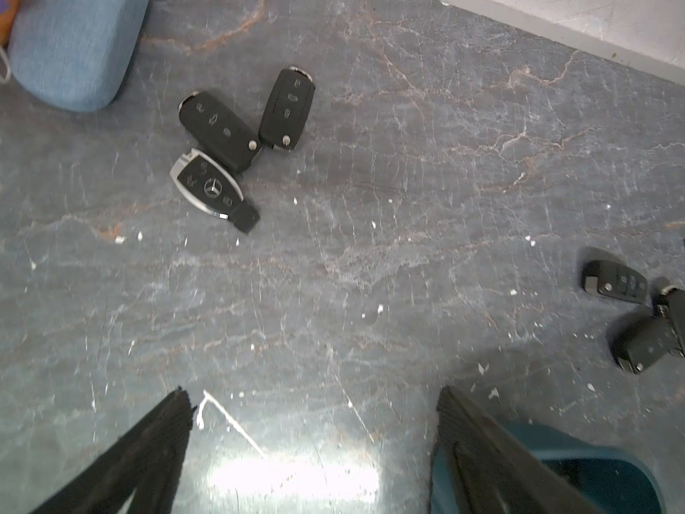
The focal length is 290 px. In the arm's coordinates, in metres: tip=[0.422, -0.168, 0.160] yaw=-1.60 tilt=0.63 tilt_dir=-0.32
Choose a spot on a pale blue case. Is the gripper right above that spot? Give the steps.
Pale blue case: at (72, 58)
Spot straight below the gripper: (280, 336)
Error right in the image ≈ -0.143 m
Error up in the image ≈ 0.182 m
Image right, in the arm's axes = (cos(yaw), sin(yaw)) = (cos(-1.60), sin(-1.60)) = (-0.029, -1.000)
Image up, in the arm's axes = (-sin(yaw), cos(yaw)) = (1.000, -0.029)
Move = error right × image right + error up × image up = -0.143 × (-0.029, -1.000) + 0.182 × (1.000, -0.029) = (0.186, 0.138) m
Goal = tip + move = (0.422, -0.168) + (0.186, 0.138) = (0.608, -0.030) m
Length of the move = √(0.186² + 0.138²) = 0.232 m
Lined up (within 0.02 m)? 0.232 ≥ 0.02, so no
